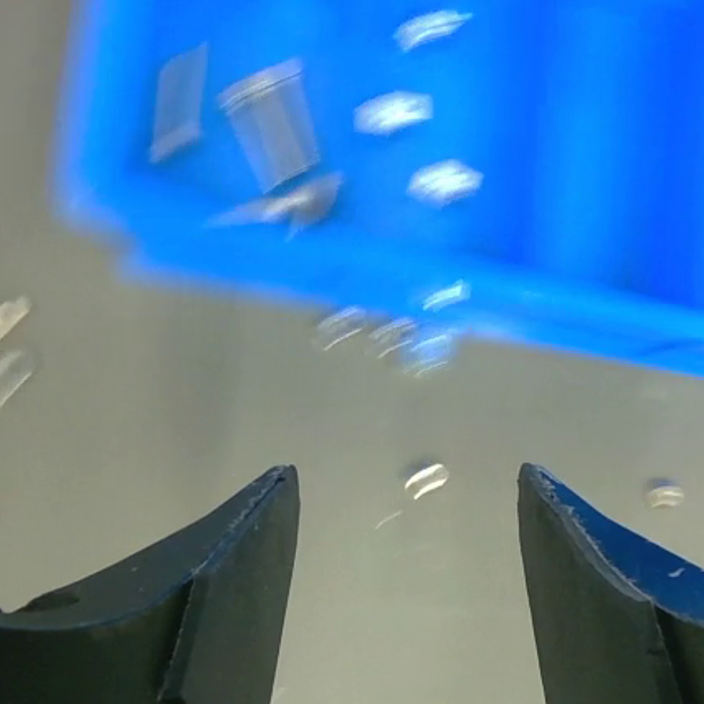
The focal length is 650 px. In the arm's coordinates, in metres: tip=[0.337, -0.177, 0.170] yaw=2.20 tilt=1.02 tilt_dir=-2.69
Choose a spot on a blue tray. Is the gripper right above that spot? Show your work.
Blue tray: pixel (696, 202)
Going straight down, the gripper lands at: (316, 478)
Gap right in the image ~ 0.201 m
Gap up in the image ~ 0.148 m
Image right, in the arm's axes = (cos(yaw), sin(yaw)) = (cos(2.20), sin(2.20)) = (-0.589, 0.808)
Image up, in the arm's axes = (-sin(yaw), cos(yaw)) = (-0.808, -0.589)
Move = gap right * image right + gap up * image up = 0.201 * (-0.589, 0.808) + 0.148 * (-0.808, -0.589) = (-0.238, 0.075) m
Goal = tip + move = (0.337, -0.177) + (-0.238, 0.075) = (0.099, -0.102) m
Distance to move = sqrt((-0.238)**2 + 0.075**2) = 0.250 m
Lined up (within 0.02 m)? 0.250 >= 0.02, so no
